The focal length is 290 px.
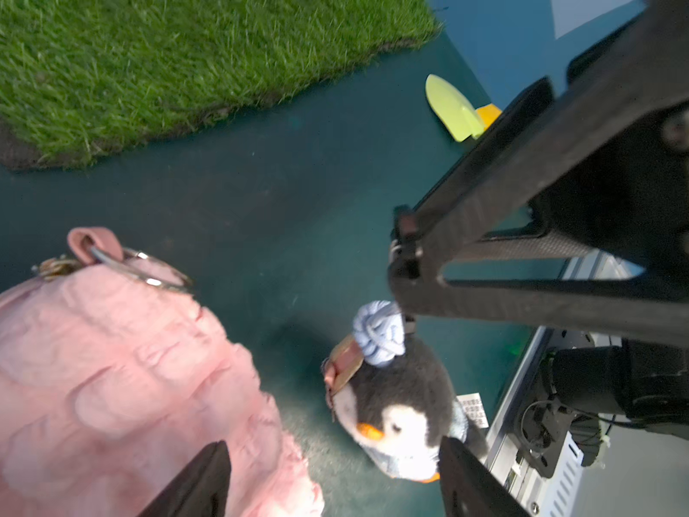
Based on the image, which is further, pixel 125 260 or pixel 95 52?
pixel 95 52

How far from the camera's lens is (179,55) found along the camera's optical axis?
219 millimetres

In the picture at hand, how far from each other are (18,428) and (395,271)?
118 millimetres

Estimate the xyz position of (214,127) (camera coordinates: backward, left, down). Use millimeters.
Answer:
(-223, 100, -93)

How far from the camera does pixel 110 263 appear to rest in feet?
0.288

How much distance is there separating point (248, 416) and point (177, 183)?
0.159 m

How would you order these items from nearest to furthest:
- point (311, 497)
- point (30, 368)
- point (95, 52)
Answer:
point (30, 368), point (311, 497), point (95, 52)

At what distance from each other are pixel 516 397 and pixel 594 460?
0.142 m

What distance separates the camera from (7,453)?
0.247ft

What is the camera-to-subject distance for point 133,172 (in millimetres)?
189

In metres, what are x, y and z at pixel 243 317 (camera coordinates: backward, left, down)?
(-0.197, 0.070, 0.039)

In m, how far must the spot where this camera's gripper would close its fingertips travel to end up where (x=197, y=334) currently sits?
0.059

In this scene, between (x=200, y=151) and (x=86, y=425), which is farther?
(x=200, y=151)

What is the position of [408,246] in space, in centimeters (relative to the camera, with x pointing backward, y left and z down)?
(-8.7, -1.9, -0.3)

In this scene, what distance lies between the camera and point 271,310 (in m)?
0.207

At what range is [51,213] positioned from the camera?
6.39 inches

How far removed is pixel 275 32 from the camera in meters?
0.267

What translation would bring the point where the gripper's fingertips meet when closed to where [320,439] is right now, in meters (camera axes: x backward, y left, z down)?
(-0.106, 0.014, 0.064)

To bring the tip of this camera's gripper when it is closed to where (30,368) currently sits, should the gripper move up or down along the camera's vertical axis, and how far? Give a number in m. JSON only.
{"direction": "up", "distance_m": 0.027}

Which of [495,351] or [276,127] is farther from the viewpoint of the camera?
[495,351]

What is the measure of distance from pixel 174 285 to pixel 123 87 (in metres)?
0.173

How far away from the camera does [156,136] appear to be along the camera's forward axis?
0.655 ft

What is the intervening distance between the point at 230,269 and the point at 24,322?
0.407 ft

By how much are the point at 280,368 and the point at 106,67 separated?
220 mm

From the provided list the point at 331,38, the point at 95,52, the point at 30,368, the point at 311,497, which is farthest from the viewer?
the point at 331,38

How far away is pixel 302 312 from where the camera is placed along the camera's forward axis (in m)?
0.217

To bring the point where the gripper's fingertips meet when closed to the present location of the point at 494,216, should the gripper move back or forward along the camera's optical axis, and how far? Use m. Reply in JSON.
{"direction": "back", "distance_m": 0.019}
